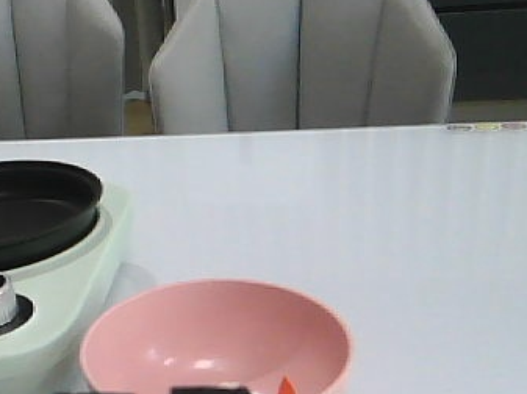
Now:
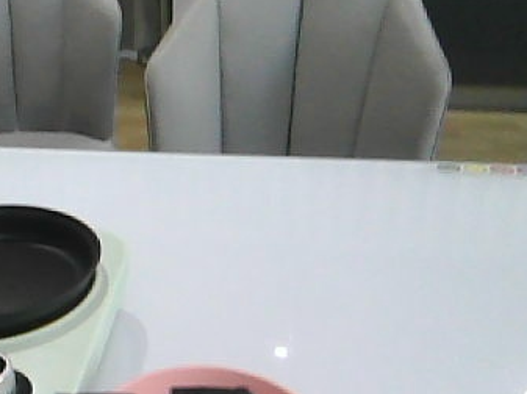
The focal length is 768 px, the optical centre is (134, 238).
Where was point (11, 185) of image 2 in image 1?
hidden
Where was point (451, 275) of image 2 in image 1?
[468, 213]
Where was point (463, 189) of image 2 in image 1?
[476, 143]
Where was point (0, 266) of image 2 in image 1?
[2, 217]
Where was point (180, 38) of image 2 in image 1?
[182, 38]
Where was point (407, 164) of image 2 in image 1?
[415, 128]
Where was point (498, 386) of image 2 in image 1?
[525, 301]
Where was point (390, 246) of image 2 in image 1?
[403, 193]
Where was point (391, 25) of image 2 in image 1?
[392, 11]
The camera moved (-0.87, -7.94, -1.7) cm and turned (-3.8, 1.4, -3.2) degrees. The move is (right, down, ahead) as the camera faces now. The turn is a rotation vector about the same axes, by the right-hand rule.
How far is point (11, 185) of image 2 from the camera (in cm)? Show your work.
Same point in image 1: hidden, so can't triangulate
Depth by eye: about 84.2 cm
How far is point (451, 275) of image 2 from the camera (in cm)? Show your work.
Same point in image 1: (468, 213)
Lens distortion: small
Corrected for the turn = (468, 213) rotated by (3.8, -1.4, 3.2) degrees = (449, 180)
Disparity in y = 180 - 275 = -95 px
Pixels from centre = 180 - 238 = -58 px
Depth = (focal length * move down - pixels from centre * move ahead) / disparity = (768 * (-7.94) - (-58) * (-1.7)) / (-95) = (-6097.92 - 98.6) / (-95) = -6196.52 / (-95) = 65.2 cm
